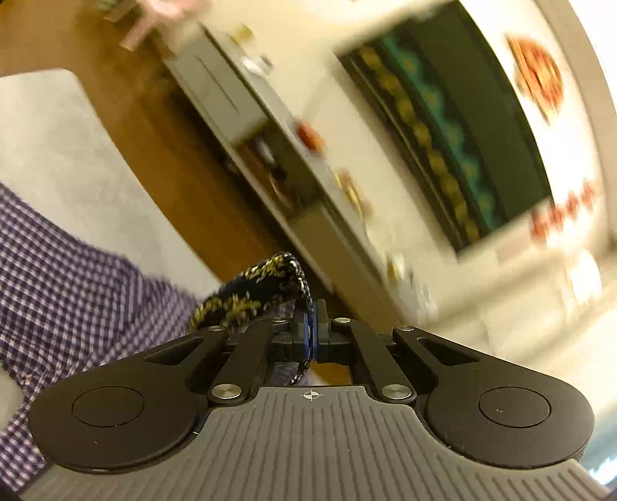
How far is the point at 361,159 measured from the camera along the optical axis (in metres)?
1.620

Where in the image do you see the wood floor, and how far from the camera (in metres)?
(173, 173), 1.175 metres

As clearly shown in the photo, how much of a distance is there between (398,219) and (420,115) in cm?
66.0

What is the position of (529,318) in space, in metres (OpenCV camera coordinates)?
(1.417, 0.466, 1.472)

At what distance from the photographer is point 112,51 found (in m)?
1.030

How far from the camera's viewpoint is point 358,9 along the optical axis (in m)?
1.203

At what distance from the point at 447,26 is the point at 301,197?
1318 mm

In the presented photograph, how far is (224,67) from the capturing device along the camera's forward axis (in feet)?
3.814

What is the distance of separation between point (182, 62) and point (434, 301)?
7.277ft

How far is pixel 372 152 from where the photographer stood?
1.592 meters

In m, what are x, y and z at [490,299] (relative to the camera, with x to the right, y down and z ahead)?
(1.325, 0.393, 1.854)

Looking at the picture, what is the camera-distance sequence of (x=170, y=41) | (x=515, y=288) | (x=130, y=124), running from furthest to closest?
(x=515, y=288) > (x=170, y=41) > (x=130, y=124)

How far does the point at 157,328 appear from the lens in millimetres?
276

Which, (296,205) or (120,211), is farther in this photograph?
(296,205)

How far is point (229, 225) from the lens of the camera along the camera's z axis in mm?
1371

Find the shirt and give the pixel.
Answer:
[58, 278]

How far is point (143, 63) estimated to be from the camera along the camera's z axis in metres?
1.252

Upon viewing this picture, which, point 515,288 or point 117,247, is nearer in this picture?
point 117,247

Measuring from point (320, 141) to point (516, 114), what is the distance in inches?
47.11
